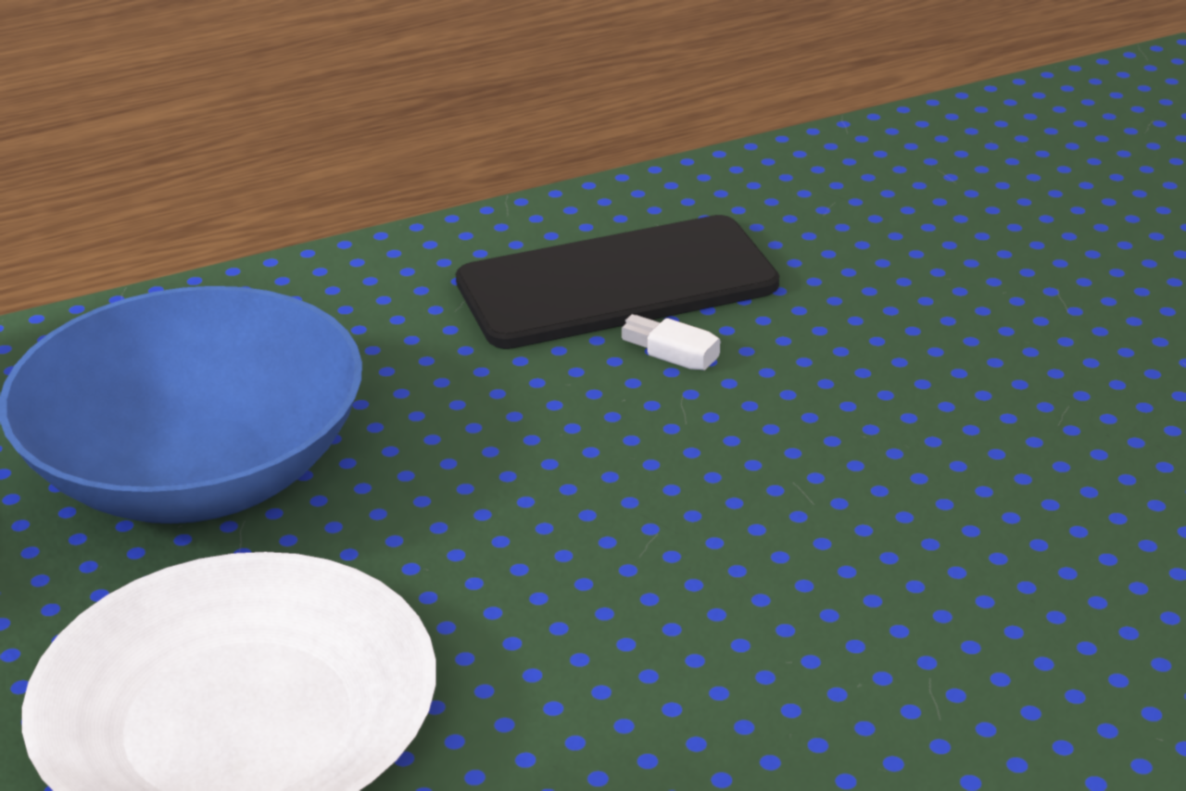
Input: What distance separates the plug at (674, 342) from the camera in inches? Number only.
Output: 34.1
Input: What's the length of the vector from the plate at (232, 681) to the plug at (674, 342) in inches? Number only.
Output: 10.3
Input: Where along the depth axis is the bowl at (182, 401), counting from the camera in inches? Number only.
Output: 33.2
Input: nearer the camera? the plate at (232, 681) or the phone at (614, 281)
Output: plate
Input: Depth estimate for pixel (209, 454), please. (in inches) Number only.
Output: 32.2
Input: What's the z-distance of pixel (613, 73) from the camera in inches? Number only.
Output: 103.2
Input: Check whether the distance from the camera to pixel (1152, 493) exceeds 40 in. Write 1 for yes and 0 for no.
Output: 0
